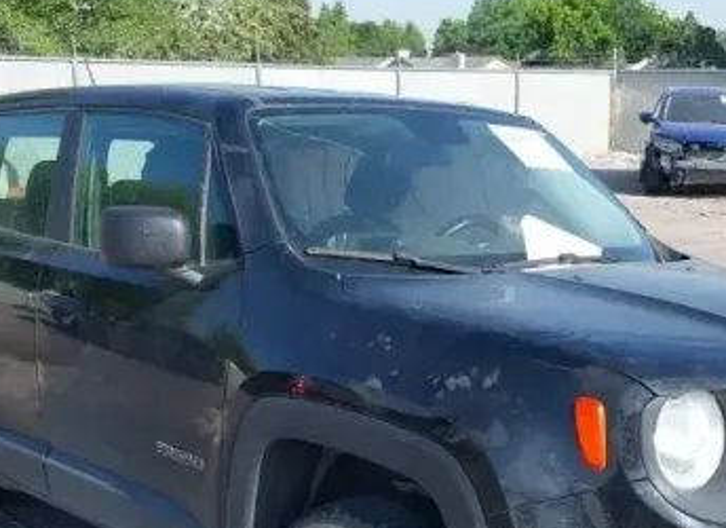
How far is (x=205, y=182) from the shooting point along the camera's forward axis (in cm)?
387

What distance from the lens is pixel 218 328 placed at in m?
3.58

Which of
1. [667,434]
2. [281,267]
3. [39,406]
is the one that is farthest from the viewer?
[39,406]

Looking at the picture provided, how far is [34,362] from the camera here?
444 cm

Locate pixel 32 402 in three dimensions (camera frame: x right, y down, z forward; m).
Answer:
(-1.13, 0.47, 4.47)

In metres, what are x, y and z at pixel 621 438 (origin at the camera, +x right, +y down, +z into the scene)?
(0.55, 0.37, 2.72)

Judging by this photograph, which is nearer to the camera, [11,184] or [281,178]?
[281,178]

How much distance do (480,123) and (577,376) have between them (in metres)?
1.79

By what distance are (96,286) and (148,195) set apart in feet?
1.09

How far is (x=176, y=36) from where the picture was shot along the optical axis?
122 ft

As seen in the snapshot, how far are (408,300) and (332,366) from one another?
9.8 inches

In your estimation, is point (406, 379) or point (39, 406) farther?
point (39, 406)

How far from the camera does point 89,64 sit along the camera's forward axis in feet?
63.8

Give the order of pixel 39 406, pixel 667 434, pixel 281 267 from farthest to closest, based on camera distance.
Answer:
pixel 39 406
pixel 281 267
pixel 667 434

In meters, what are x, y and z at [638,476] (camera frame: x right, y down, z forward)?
(0.58, 0.45, 2.72)

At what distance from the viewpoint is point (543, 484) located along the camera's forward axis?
2.77m

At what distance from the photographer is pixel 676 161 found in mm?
19414

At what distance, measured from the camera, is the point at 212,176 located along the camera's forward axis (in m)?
3.86

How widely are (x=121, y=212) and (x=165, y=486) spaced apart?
0.83 metres

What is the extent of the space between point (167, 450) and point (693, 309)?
1.56 m

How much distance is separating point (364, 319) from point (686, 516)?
0.93m

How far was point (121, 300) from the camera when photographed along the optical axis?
398 cm

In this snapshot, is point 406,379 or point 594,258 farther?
point 594,258
